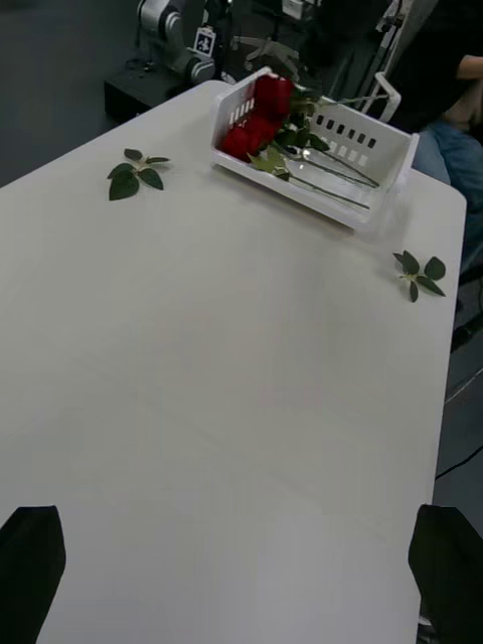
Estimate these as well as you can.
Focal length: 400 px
Please tell me the depth of pixel (x=122, y=262) as seen from the camera. Report lengths in metres. Number only. -> 0.569
Are the camera and the red flowers at pixel (x=257, y=122) less than 1 m apart? Answer yes or no. -> yes
camera distance: pixel (x=279, y=54) less than pixel (x=418, y=313)? Answer yes or no. -> no
Tell me the distance from the camera to pixel (x=105, y=32). Report lengths in metres. Number only. -> 3.021
distance from the red flowers at pixel (x=257, y=122) to pixel (x=425, y=346) (metres)? Number only. -> 0.529
Please estimate how far pixel (x=105, y=32) lies from pixel (x=122, y=262). Report lengths in metres. Number only. -> 3.382
What is the depth value of pixel (x=425, y=346) (metres)? Number only. -> 0.604
